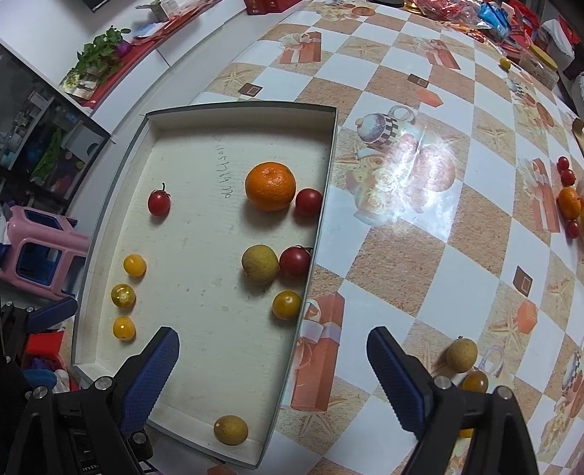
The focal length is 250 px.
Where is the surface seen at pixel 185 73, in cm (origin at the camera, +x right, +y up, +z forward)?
(-61.4, 102.1, 121.1)

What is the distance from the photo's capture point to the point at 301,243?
0.646ft

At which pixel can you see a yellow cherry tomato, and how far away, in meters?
[134,264], 0.193 meters

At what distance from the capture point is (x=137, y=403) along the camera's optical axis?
5.8 cm

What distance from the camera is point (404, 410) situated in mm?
66

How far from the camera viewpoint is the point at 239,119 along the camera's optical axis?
0.751ft

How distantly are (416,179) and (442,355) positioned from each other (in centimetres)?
14.7

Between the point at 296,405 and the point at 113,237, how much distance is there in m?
0.239

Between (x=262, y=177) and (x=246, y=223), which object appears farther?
(x=246, y=223)

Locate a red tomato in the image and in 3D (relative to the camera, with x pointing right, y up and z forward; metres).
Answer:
[158,202], at (-0.119, 0.034, 0.206)

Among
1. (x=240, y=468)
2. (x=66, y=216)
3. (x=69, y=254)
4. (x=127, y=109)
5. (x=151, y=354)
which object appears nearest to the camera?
(x=151, y=354)

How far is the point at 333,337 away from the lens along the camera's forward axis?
17.4 centimetres

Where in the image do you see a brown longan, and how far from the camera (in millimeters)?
(260, 264), 171 millimeters

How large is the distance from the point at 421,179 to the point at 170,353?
224mm

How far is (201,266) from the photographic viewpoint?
200mm

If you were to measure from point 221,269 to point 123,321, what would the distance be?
10.8 cm

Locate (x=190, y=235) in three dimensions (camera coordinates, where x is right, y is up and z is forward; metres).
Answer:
(-0.089, 0.003, 0.210)

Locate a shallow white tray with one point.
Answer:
(236,116)

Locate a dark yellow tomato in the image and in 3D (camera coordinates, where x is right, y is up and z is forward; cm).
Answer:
(474,382), at (14.1, -10.2, 12.9)

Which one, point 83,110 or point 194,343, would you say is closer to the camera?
point 194,343

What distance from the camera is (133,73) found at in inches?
38.76

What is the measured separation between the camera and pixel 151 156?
250 mm
